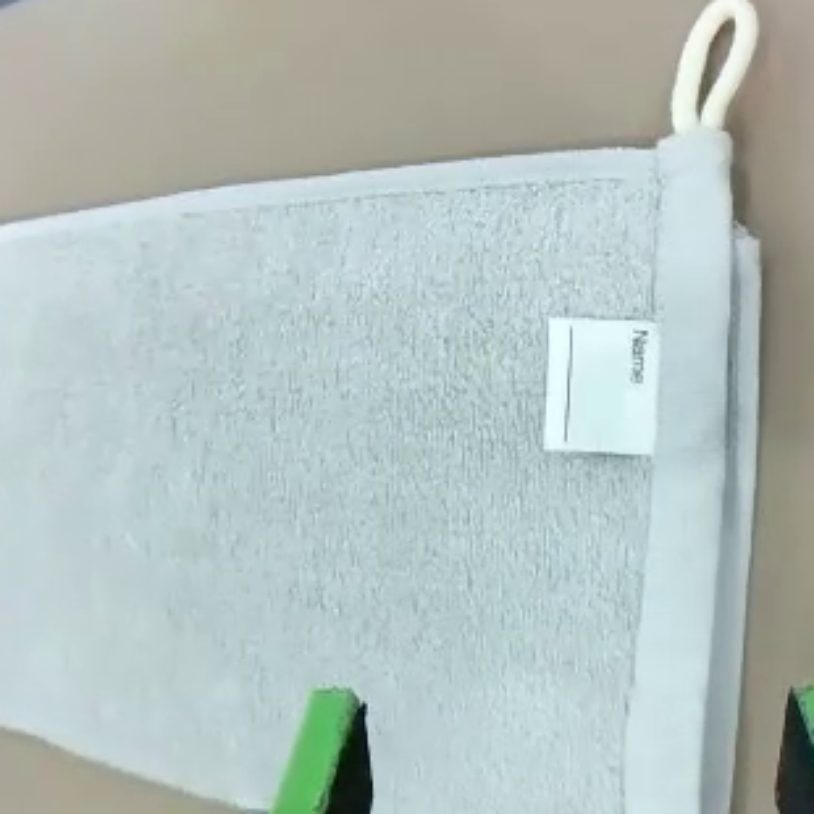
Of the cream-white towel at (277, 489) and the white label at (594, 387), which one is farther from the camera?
the cream-white towel
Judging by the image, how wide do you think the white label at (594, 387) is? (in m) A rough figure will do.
0.03 m
